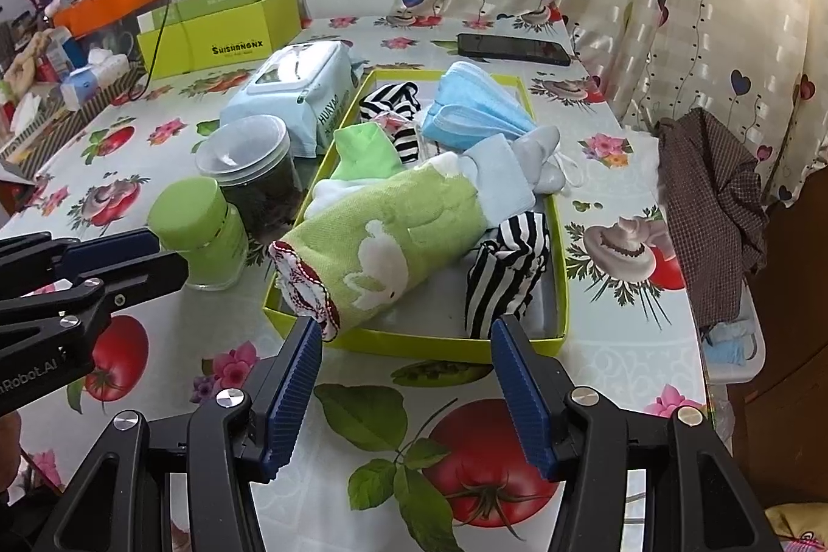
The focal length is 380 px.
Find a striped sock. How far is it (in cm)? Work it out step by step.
Position in the image: (511, 268)
Edges: (474, 260), (535, 289)
Size in the image = √((535 - 474)² + (289 - 260)²) = 68 px
Real size ≈ 3.5 cm
Depth = focal length · real size / size in the image = 380 · 3.5 / 68 = 19.6 cm
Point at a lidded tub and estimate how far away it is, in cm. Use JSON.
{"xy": [253, 168], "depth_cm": 22.1}
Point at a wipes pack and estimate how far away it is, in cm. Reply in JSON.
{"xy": [299, 89], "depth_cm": 28.7}
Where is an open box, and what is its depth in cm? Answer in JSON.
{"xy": [222, 28], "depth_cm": 47.5}
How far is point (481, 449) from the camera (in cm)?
15.5
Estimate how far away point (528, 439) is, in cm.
7.6
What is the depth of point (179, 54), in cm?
50.6
